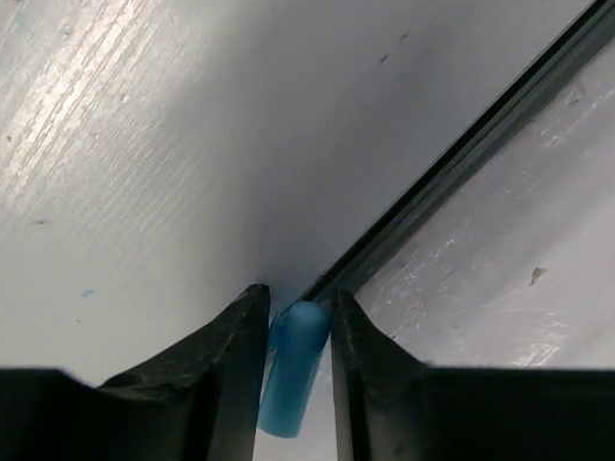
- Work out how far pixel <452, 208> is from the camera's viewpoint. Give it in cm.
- Around 15 centimeters.
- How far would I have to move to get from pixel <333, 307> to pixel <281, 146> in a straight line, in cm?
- Around 5 centimeters.
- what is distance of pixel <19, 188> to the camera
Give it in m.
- Around 0.12 meters.
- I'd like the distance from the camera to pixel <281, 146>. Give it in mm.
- Around 129 millimeters.
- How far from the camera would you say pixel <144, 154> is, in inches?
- Around 5 inches.
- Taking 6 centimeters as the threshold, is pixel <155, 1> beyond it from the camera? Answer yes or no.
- Yes.
